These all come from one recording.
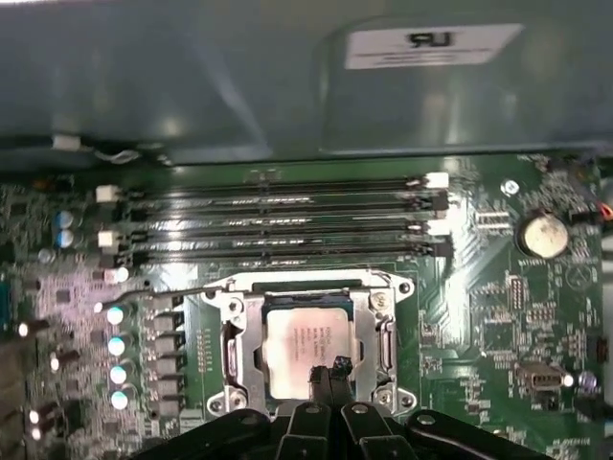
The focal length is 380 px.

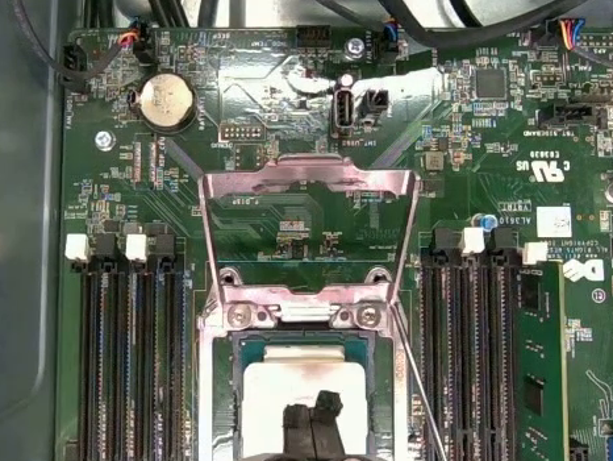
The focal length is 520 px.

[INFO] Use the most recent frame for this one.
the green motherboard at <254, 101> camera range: 7.7 inches
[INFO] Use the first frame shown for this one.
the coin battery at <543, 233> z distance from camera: 6.9 inches
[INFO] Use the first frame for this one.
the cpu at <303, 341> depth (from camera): 7.0 inches
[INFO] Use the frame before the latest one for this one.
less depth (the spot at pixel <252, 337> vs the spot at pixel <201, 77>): the spot at pixel <201, 77>
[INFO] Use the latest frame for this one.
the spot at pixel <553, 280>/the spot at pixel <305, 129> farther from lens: the spot at pixel <305, 129>
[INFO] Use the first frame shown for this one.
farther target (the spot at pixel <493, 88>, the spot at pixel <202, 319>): the spot at pixel <202, 319>
